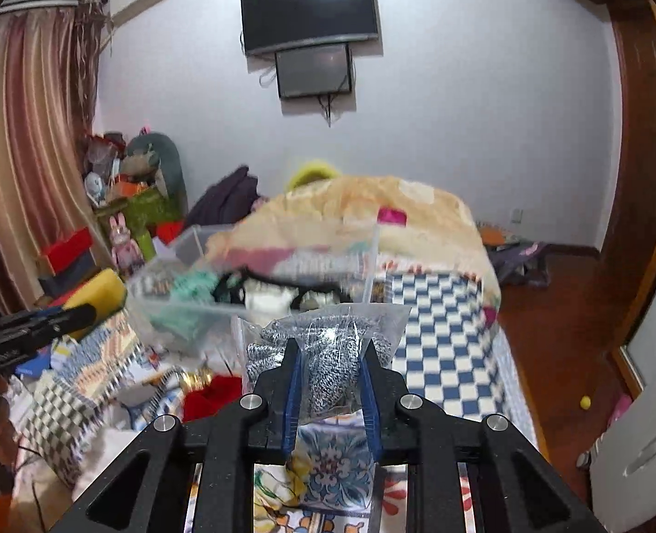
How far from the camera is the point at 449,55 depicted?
113.9cm

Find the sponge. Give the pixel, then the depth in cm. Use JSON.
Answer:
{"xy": [100, 292], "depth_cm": 16.8}

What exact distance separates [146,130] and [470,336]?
2.19m

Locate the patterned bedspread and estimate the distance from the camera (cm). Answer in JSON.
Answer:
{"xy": [436, 314], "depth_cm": 28.3}

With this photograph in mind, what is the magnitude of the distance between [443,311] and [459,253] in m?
0.42

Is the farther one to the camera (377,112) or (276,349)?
(377,112)

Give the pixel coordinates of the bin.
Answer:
(169, 296)

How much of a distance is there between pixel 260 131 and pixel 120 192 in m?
0.91

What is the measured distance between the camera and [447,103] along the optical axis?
1291 mm

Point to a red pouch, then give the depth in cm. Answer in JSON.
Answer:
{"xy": [208, 395], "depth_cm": 19.1}

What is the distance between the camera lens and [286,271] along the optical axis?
1.237ft

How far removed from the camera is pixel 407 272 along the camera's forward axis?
0.35 metres

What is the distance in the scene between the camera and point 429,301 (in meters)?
0.30

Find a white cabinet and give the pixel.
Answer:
(648, 424)

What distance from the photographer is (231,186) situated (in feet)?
3.34

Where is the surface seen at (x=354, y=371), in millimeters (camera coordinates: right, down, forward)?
(10, 41, 105)

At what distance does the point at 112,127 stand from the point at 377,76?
1.95m

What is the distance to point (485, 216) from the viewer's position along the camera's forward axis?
159.0 centimetres

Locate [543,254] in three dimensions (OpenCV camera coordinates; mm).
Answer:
(1222, -81, 1282)

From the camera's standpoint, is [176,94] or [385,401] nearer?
[385,401]

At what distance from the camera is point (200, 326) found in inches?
9.05

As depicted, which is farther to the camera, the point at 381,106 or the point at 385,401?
the point at 381,106
